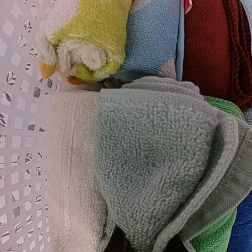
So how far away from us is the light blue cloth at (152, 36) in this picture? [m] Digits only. 0.105
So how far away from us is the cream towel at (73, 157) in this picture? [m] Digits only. 0.099
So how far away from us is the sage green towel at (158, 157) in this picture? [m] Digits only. 0.072
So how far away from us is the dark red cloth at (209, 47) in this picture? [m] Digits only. 0.113
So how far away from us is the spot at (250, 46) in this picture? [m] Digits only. 0.120
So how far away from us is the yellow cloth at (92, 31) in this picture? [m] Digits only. 0.074
